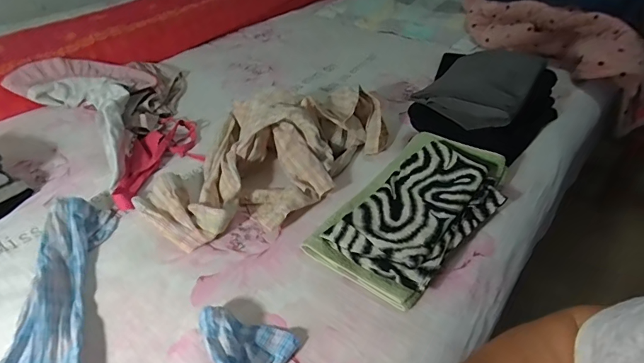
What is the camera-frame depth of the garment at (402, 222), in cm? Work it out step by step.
Opposite edges: (475, 148), (355, 283)
Real span across the view: about 28.5 cm
Span in the image = sqrt((475 - 355)^2 + (283 - 148)^2) = 181 px
Focal length: about 410 px
Depth = focal length * real span / span in the image = 410 * 28.5 / 181 = 64.6 cm
